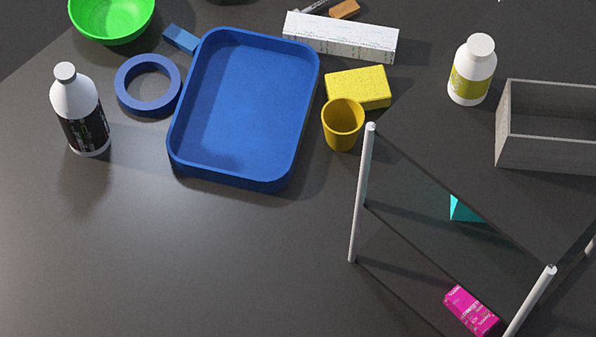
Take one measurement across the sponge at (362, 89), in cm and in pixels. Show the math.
Real span ≈ 10.0 cm
Opposite edges: (327, 96), (389, 85)
Span in pixels = √((389 - 327)² + (96 - 85)²) = 63 px
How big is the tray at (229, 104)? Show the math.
Real span ≈ 20.6 cm
Opposite edges: (182, 91), (305, 126)
Span in pixels = √((305 - 182)² + (126 - 91)²) = 128 px
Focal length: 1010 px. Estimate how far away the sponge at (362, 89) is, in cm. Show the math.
Depth = focal length × real span / span in pixels = 1010 × 10.0 / 63 = 160.3 cm
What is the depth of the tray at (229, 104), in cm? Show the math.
Depth = focal length × real span / span in pixels = 1010 × 20.6 / 128 = 162.5 cm
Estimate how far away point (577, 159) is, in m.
1.095
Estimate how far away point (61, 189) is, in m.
1.575
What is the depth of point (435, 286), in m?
1.497
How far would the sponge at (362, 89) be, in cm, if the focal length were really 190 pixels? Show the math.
Depth = focal length × real span / span in pixels = 190 × 10.0 / 63 = 30.2 cm
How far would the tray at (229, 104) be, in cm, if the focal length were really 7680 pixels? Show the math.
Depth = focal length × real span / span in pixels = 7680 × 20.6 / 128 = 1236.0 cm
